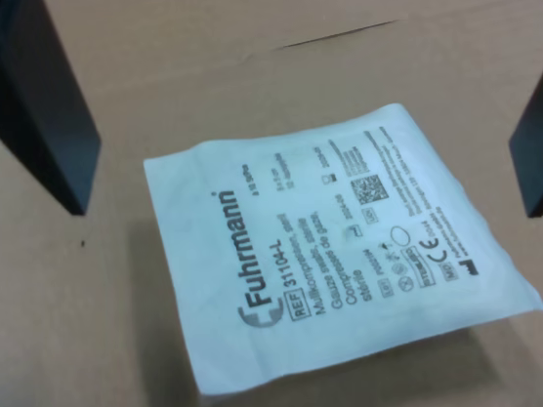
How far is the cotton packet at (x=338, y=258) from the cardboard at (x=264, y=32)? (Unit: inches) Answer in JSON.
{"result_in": 4.8}
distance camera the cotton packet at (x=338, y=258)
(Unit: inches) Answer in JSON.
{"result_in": 5.6}
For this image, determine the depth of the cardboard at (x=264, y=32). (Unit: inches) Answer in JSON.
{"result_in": 9.2}
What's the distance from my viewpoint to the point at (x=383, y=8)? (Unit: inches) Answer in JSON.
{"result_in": 9.8}
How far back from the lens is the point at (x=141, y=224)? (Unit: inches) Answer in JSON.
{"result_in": 6.9}
